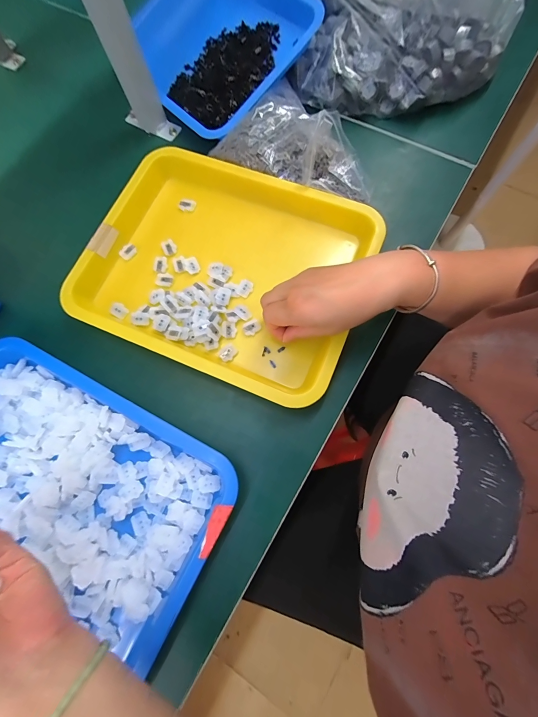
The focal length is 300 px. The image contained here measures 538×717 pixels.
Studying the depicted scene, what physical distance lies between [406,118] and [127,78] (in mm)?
399

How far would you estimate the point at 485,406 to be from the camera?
0.725ft

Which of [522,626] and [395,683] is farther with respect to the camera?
[395,683]

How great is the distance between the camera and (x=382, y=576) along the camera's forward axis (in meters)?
0.223

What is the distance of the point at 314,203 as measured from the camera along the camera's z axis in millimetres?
384

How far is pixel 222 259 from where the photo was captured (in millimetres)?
418

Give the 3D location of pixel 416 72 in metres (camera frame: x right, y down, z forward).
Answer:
(0.208, -0.404, 0.423)

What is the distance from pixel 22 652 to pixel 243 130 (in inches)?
21.33

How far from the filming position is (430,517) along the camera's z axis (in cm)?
21.4

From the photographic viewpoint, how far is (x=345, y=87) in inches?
17.05

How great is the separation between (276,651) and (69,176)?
4.430 ft

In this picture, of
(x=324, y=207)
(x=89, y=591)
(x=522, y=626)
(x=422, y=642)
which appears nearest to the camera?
(x=522, y=626)

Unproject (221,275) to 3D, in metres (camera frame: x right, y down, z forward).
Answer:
(-0.060, -0.105, 0.377)

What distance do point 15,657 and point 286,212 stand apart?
48.0 cm

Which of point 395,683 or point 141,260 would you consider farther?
point 141,260

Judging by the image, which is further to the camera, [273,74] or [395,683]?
[273,74]

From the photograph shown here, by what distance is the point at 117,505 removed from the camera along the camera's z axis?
307 mm

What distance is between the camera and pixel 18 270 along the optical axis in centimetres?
42.7

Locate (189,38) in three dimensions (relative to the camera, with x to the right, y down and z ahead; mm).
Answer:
(-144, -579, 543)

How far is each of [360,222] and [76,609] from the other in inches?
20.51

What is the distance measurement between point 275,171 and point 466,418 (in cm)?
35.9

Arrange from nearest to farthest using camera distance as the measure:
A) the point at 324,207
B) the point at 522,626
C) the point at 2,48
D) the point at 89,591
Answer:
the point at 522,626, the point at 89,591, the point at 324,207, the point at 2,48

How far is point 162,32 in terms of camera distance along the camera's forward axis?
1.794ft
